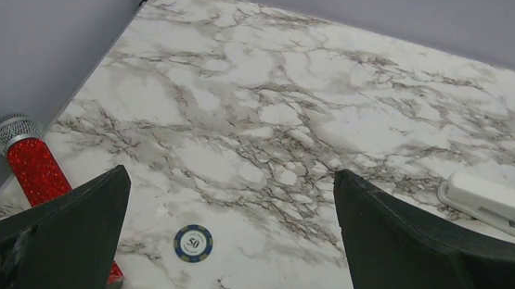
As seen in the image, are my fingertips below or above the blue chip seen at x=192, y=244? above
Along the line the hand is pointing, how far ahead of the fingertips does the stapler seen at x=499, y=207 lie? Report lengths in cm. 11.5 cm
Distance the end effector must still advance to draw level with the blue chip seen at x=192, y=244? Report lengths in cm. 7.1 cm
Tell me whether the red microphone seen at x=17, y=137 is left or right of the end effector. left
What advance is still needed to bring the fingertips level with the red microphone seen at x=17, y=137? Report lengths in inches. 6.2 in
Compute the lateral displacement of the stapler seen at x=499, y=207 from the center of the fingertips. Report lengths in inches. 11.6 in to the right
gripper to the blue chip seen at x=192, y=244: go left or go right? left
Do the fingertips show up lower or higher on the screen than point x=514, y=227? higher
